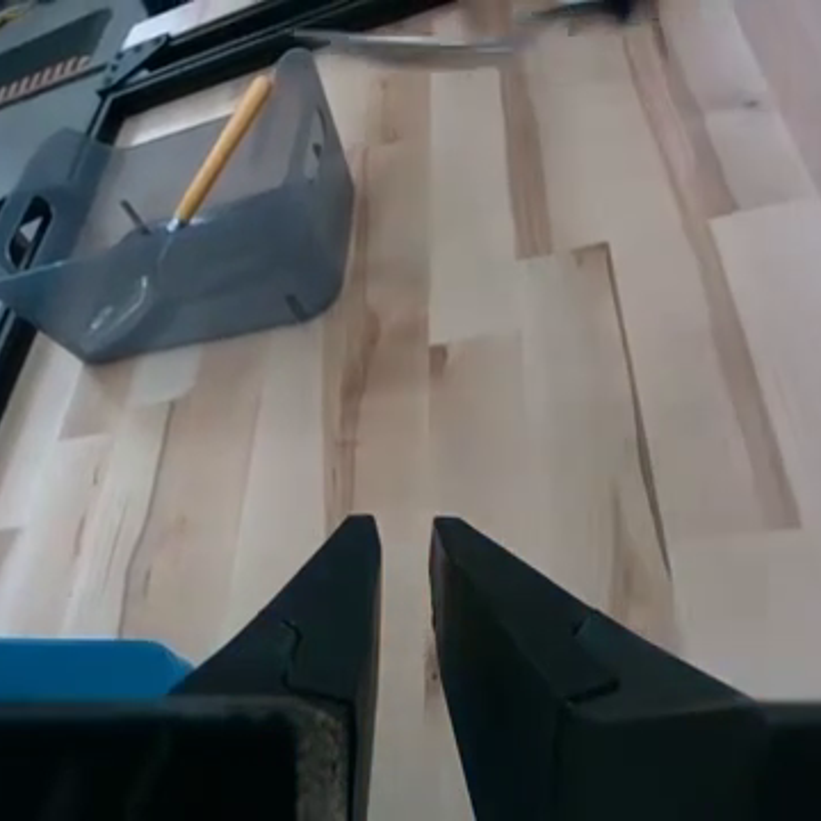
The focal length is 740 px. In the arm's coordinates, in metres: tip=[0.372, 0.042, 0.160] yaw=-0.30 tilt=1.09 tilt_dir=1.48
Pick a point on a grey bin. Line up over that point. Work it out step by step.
Grey bin: pixel (181, 240)
Going straight down, the gripper lands at: (571, 797)
Gap right in the picture ≈ -0.126 m
Gap up in the picture ≈ 0.243 m
Picture right, in the arm's axes = (cos(yaw), sin(yaw)) = (cos(-0.30), sin(-0.30)) = (0.955, -0.296)
Picture up, in the arm's axes = (-sin(yaw), cos(yaw)) = (0.296, 0.955)
Move = gap right × picture right + gap up × picture up = -0.126 × (0.955, -0.296) + 0.243 × (0.296, 0.955) = (-0.048, 0.269) m
New position = tip + move = (0.372, 0.042) + (-0.048, 0.269) = (0.324, 0.311) m
Length of the move = √((-0.048)² + 0.269²) = 0.273 m
Lined up before the move (within 0.02 m)? 0.273 ≥ 0.02, so no
